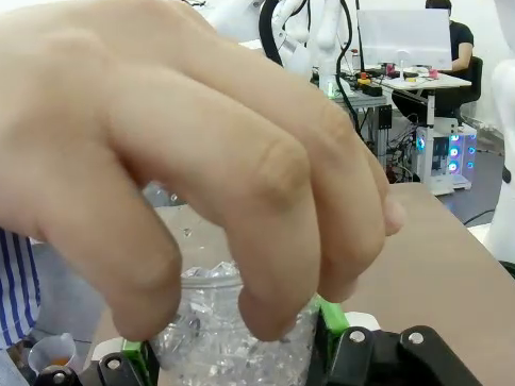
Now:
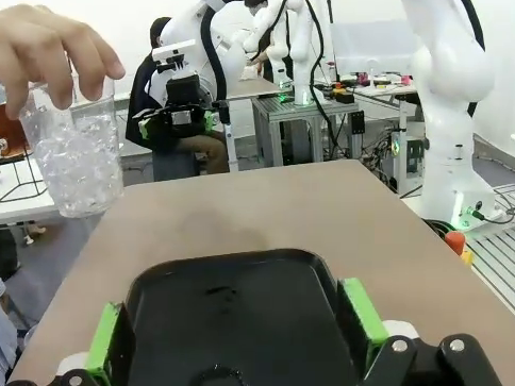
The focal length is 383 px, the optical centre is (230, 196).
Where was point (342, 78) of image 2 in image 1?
[366, 67]
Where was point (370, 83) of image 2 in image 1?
[400, 75]
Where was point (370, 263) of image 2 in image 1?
[474, 350]
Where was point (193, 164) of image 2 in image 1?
hidden
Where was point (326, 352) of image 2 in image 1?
out of view
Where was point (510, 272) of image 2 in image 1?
out of view
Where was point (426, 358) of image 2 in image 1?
on the gripper
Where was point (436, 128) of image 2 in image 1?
out of view
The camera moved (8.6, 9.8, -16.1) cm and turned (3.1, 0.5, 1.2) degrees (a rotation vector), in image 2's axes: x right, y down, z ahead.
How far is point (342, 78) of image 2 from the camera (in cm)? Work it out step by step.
In image 1: (366, 67)
Lens distortion: too large to triangulate
Depth ≈ 268.7 cm
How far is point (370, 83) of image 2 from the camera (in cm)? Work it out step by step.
In image 1: (400, 75)
Lens distortion: too large to triangulate
Depth ≈ 250.7 cm
